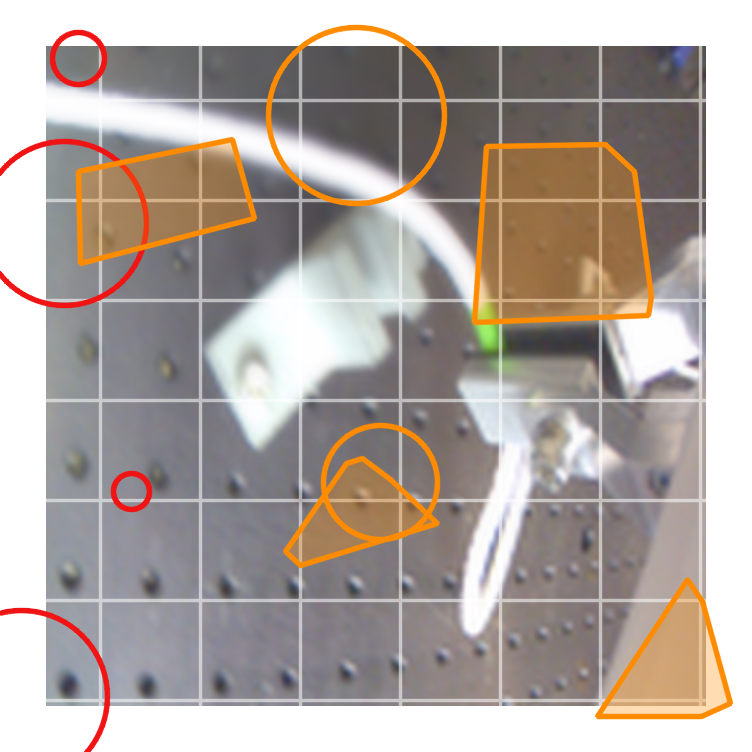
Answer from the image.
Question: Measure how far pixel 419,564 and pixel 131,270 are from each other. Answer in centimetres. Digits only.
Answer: 14

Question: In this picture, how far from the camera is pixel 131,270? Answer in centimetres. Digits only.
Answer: 15

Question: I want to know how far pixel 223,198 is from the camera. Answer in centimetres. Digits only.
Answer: 17

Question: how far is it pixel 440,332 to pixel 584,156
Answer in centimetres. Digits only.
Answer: 15

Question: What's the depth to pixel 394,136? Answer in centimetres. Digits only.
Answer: 21

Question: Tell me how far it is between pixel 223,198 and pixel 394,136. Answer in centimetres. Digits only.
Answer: 8

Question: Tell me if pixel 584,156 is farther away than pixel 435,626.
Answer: Yes

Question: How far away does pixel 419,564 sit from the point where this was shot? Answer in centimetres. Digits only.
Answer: 22

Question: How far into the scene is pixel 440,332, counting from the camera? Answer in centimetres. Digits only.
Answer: 23

